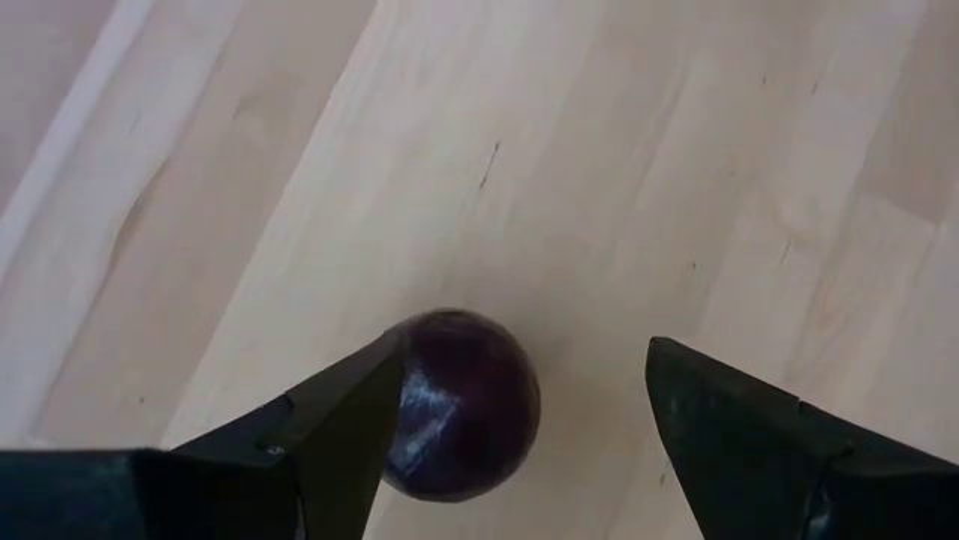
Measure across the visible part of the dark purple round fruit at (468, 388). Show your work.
Physical span ≈ 6.3 cm
Endpoints: (454, 501), (478, 315)
Apparent span = √((478 − 454)² + (501 − 315)²) = 188 px
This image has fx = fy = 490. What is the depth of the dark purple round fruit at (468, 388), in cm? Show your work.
Distance from the camera = focal length × physical span / apparent span = 490 × 6.3 / 188 = 16.4 cm
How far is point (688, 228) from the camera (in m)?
0.218
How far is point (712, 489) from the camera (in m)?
0.080
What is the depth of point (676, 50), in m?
0.221
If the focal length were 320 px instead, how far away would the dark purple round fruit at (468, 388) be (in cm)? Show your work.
Distance from the camera = focal length × physical span / apparent span = 320 × 6.3 / 188 = 10.7 cm
